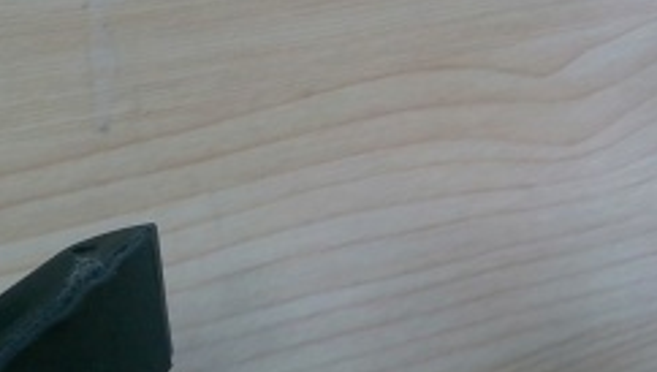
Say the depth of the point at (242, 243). 14.1 cm
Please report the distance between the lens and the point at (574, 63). 16.3 cm
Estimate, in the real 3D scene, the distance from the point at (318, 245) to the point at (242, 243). 1.8 cm
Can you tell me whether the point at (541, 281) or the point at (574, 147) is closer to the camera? the point at (541, 281)
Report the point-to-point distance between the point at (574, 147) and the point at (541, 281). 4.0 cm
